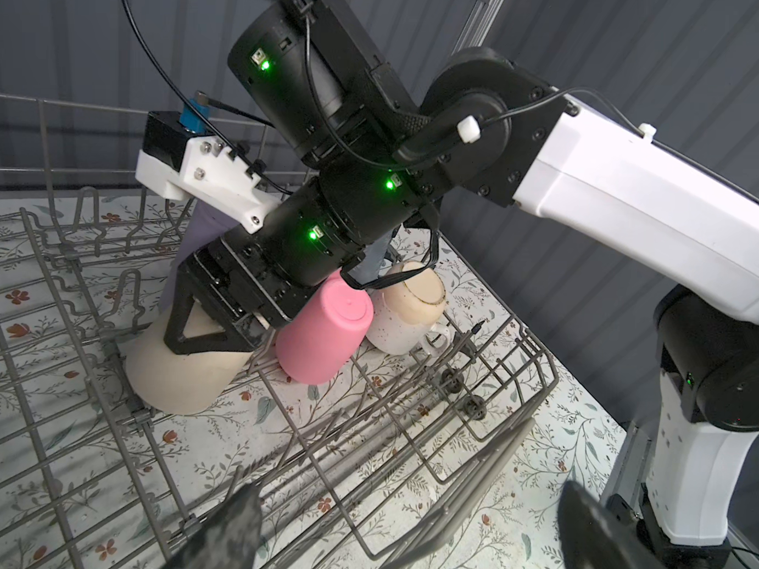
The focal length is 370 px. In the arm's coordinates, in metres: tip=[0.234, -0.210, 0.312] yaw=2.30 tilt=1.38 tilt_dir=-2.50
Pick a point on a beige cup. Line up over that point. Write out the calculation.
Beige cup: at (184, 373)
Spot straight below the gripper: below the picture
Gap right in the picture ~ -0.103 m
Gap up in the picture ~ 0.149 m
Picture right, in the arm's axes = (cos(yaw), sin(yaw)) = (cos(2.30), sin(2.30)) = (-0.666, 0.746)
Picture up, in the arm's axes = (-sin(yaw), cos(yaw)) = (-0.746, -0.666)
Move = gap right * picture right + gap up * picture up = -0.103 * (-0.666, 0.746) + 0.149 * (-0.746, -0.666) = (-0.043, -0.176) m
Target = tip + move = (0.234, -0.210) + (-0.043, -0.176) = (0.191, -0.386) m
Distance to move = sqrt((-0.043)**2 + (-0.176)**2) = 0.181 m
Already lined up (within 0.02 m)? 0.181 >= 0.02, so no
